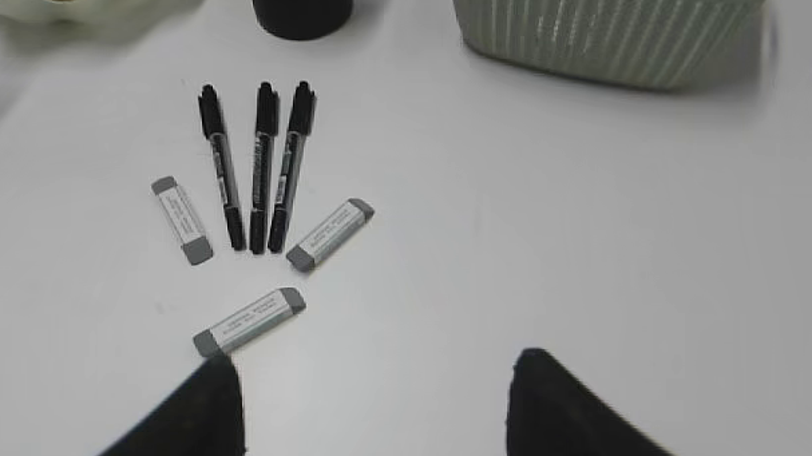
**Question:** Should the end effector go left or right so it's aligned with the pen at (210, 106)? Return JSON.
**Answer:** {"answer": "left"}

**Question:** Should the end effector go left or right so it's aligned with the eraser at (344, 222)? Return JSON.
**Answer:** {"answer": "left"}

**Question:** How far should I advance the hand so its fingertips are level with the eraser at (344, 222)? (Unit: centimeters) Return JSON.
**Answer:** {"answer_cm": 26.4}

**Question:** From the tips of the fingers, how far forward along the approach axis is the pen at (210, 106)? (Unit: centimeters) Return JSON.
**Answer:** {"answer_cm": 34.7}

